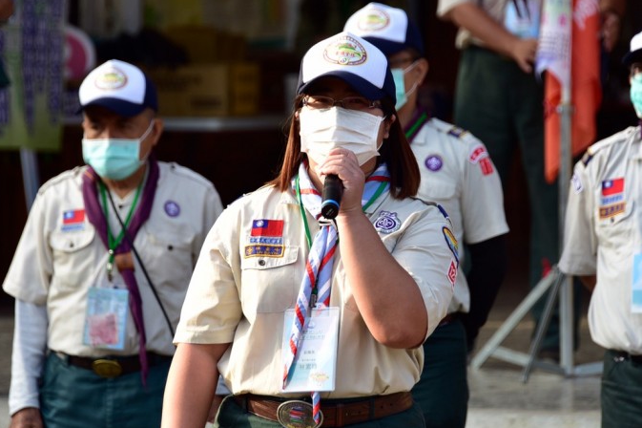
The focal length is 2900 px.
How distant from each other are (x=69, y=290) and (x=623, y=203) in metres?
1.75

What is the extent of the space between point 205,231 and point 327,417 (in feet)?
10.3

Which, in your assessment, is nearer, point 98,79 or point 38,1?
point 98,79

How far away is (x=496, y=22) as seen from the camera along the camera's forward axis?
42.7 feet

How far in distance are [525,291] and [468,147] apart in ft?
24.4

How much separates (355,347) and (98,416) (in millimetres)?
2707

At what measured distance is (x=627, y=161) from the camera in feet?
29.4

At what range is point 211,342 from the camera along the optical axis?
6469 millimetres

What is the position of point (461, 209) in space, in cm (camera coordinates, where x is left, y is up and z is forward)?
(-45, 1, 940)

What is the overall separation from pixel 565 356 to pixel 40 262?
3.93 metres

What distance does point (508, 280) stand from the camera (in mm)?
17731

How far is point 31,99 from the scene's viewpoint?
15.7m

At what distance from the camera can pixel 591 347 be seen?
1397 cm

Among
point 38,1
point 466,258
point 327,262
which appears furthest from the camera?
point 38,1

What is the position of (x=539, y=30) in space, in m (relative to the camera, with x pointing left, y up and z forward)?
(-0.97, 0.81, 12.86)

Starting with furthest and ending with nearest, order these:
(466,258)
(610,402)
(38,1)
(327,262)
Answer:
(38,1), (466,258), (610,402), (327,262)

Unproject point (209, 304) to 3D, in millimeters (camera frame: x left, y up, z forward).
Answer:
(249, -201, 6469)

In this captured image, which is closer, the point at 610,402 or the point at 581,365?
the point at 610,402

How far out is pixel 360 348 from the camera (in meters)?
6.28

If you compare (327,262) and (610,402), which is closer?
(327,262)

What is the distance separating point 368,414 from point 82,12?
13473 mm

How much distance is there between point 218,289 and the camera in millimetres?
6477

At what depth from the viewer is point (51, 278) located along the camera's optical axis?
9229 mm
